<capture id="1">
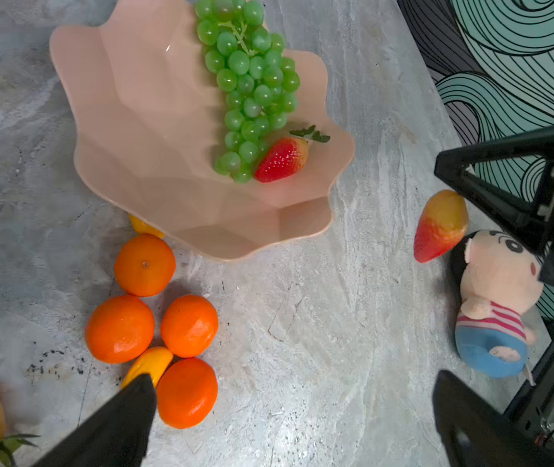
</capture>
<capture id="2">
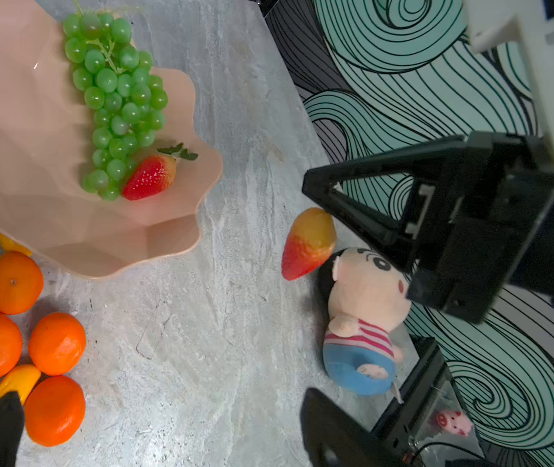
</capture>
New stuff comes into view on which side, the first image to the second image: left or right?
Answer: right
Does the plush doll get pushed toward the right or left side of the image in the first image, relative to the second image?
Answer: right
